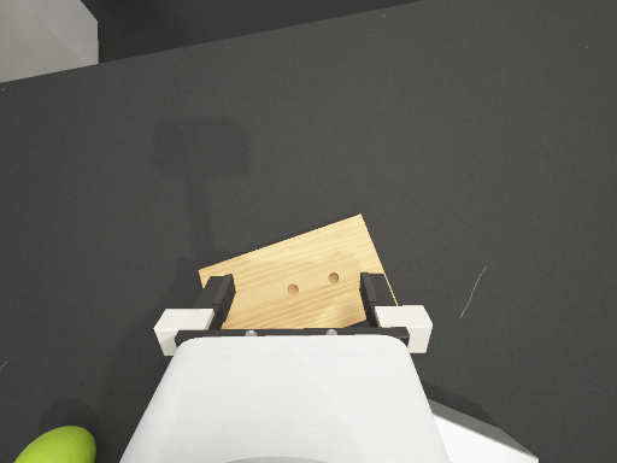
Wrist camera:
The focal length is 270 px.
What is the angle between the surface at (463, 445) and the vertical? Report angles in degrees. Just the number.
90

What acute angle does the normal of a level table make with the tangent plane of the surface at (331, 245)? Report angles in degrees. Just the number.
90

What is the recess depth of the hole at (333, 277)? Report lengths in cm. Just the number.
0.6

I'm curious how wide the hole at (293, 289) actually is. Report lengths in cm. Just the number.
0.8

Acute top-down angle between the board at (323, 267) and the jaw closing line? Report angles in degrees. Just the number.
18

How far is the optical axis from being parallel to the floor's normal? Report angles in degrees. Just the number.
13

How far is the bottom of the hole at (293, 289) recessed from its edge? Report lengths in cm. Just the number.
0.5

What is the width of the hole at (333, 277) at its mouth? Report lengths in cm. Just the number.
0.8

